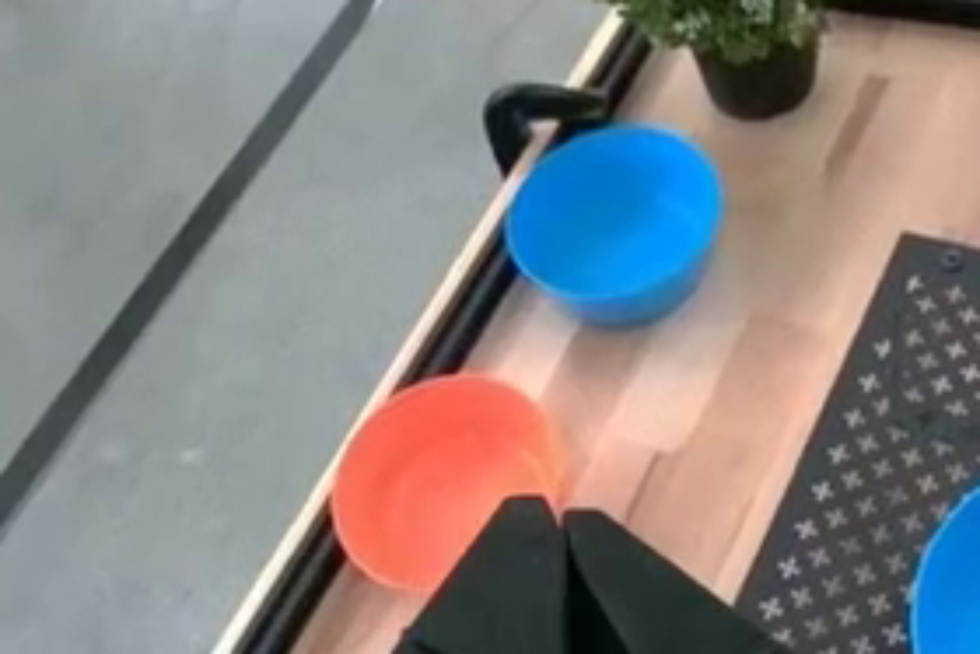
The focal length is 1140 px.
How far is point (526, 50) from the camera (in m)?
2.034
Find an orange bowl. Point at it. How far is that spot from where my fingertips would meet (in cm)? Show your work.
Where the fingertips would meet: at (573, 554), depth ≈ 11.0 cm
Orange bowl: at (453, 449), depth ≈ 61.1 cm
Ahead = object depth - fingertip depth = 61.1 - 11.0 = 50.1 cm
Right of the fingertips ≈ -1.8 cm
Down from the fingertips ≈ 3.1 cm
Total distance = √(ahead² + right² + down²) = √(50.1² + (-1.8)² + 3.1²) = 50.2 cm
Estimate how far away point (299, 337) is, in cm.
181.8
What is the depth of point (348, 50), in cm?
218.2
